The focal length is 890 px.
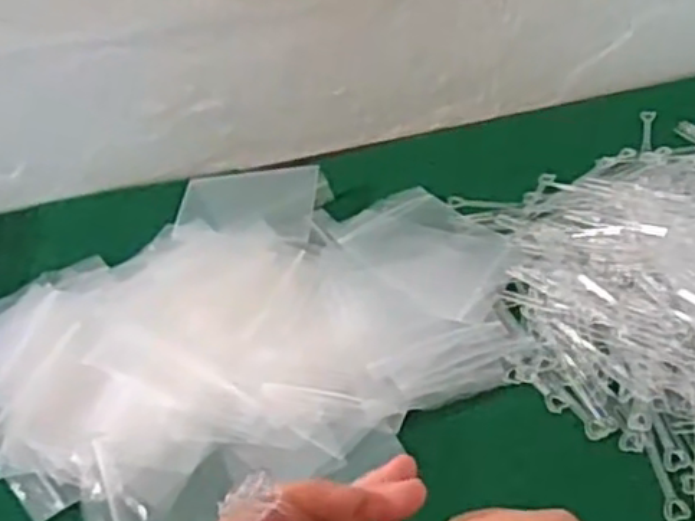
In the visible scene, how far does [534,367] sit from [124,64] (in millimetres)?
375

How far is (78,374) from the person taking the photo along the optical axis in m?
0.537

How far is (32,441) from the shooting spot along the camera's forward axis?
1.706 feet

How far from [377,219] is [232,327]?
12.7cm

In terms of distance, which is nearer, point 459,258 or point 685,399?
point 685,399

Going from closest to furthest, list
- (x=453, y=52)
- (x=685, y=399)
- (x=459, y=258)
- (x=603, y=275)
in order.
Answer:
1. (x=685, y=399)
2. (x=603, y=275)
3. (x=459, y=258)
4. (x=453, y=52)

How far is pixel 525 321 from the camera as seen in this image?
50.7 centimetres

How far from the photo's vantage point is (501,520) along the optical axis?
330 millimetres

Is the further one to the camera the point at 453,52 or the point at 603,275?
the point at 453,52

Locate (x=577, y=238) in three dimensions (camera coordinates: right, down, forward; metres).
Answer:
(0.143, -0.014, 0.537)

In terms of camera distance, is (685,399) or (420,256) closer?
(685,399)

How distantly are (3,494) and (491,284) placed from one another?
278 mm

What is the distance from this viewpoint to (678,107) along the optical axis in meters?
0.641

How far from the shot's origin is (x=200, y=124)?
2.292 ft

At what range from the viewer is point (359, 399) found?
1.622 ft

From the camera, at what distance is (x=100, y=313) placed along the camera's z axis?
565 millimetres

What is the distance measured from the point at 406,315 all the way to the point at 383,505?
232mm

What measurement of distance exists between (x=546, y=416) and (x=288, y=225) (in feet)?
0.739

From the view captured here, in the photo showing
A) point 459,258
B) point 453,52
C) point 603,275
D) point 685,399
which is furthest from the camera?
point 453,52

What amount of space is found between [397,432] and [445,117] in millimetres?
303

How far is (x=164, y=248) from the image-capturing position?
0.591 meters

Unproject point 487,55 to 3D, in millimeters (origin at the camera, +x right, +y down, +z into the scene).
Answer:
(108, -157, 671)

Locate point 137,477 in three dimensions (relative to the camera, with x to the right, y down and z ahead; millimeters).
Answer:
(-100, 108, 489)
